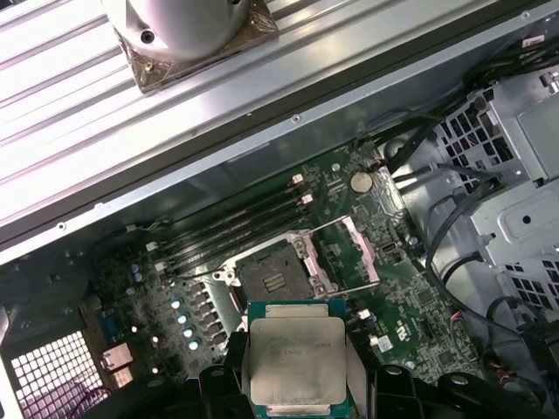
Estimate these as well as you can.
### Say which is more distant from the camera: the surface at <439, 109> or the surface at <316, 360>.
the surface at <439, 109>

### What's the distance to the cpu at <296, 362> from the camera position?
5.9 in

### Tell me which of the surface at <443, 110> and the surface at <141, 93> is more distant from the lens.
the surface at <141, 93>

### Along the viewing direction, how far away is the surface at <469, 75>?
10.9 in

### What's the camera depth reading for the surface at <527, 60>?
9.7 in

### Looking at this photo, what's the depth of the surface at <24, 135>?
14.4 in

